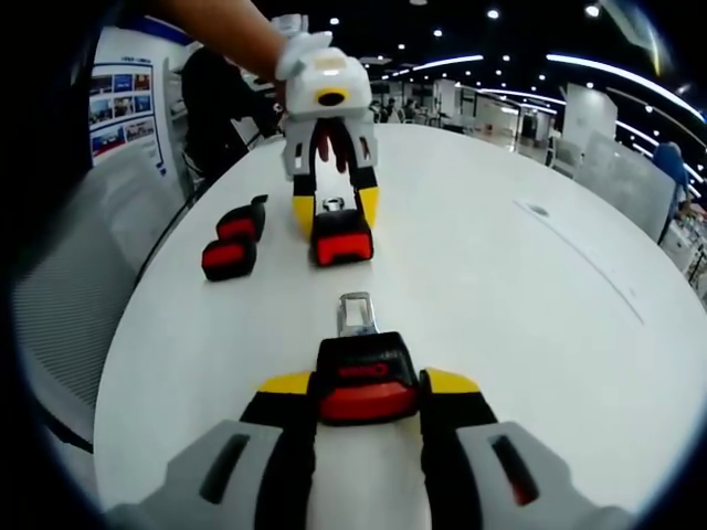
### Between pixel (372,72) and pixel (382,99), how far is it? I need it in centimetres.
94.1 centimetres

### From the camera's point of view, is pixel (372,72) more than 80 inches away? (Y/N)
Y

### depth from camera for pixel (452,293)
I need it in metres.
0.178 metres

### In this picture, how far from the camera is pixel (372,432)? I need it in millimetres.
102 millimetres

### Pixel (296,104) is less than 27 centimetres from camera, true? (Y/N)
Y

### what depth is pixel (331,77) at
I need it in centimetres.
13.9 centimetres

